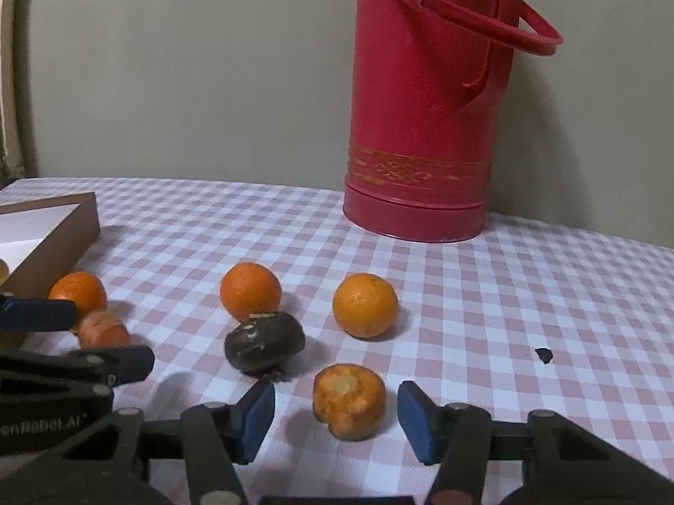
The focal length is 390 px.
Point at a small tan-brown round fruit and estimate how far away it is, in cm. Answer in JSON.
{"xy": [348, 395], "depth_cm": 16.1}
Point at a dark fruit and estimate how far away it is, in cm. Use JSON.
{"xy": [269, 338], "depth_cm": 18.4}
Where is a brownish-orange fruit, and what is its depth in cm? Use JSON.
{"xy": [248, 288], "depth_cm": 22.5}
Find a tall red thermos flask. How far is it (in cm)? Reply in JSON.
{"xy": [440, 5], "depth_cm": 20.5}
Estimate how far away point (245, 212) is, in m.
0.40
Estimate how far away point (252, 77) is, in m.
0.45
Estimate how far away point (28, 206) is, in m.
0.32
